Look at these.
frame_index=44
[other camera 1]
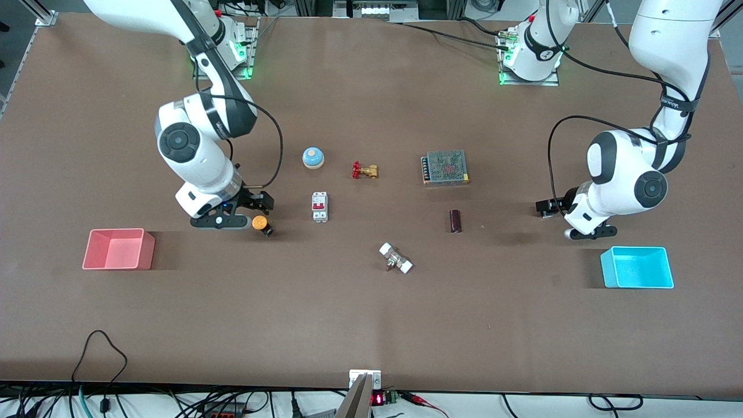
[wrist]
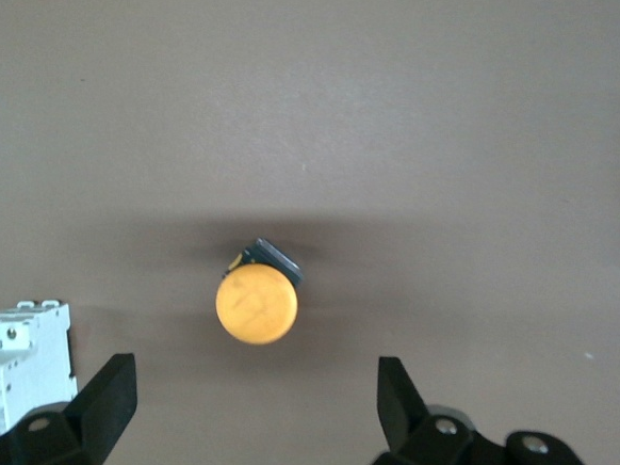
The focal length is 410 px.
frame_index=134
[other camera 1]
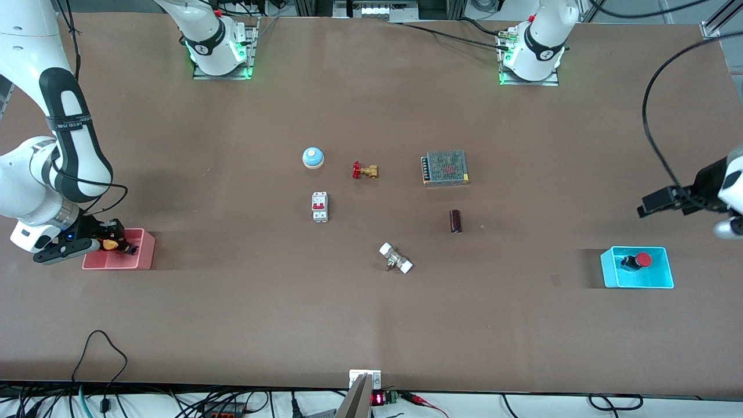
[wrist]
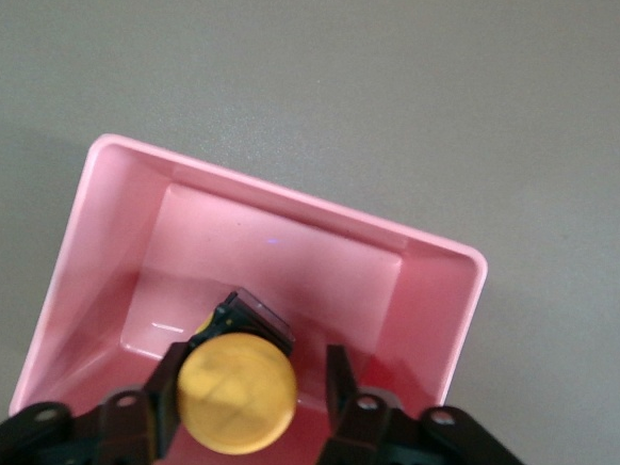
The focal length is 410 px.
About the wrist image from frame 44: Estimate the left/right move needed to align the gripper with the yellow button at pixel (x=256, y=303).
left by 0.004 m
